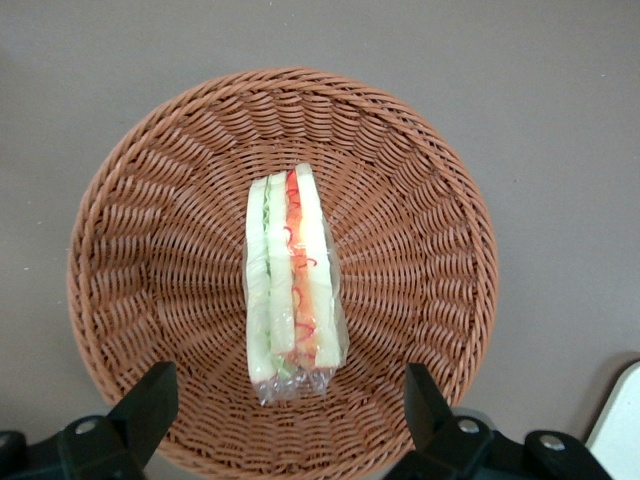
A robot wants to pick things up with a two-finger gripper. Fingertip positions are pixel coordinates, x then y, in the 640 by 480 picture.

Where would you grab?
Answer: [[227, 330], [364, 304]]

